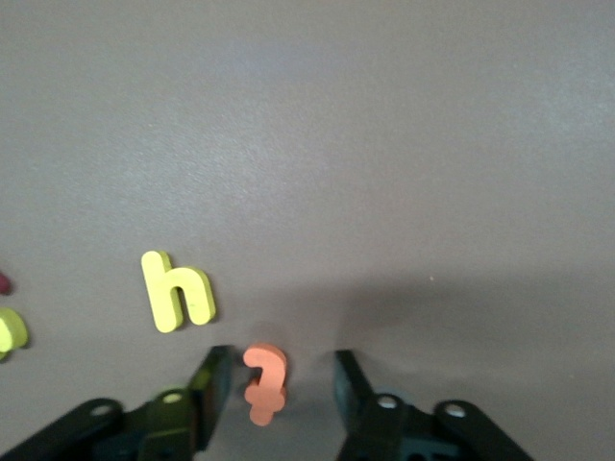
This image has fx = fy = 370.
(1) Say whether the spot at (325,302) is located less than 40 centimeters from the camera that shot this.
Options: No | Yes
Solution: Yes
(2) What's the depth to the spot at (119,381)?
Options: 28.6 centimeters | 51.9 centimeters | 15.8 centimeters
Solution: 15.8 centimeters
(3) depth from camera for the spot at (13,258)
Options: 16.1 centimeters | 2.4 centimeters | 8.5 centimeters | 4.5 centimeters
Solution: 16.1 centimeters
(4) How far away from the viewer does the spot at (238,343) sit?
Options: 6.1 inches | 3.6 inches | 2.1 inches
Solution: 6.1 inches
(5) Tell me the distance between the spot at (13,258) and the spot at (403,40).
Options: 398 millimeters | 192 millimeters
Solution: 192 millimeters
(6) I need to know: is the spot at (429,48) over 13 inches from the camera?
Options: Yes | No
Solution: No
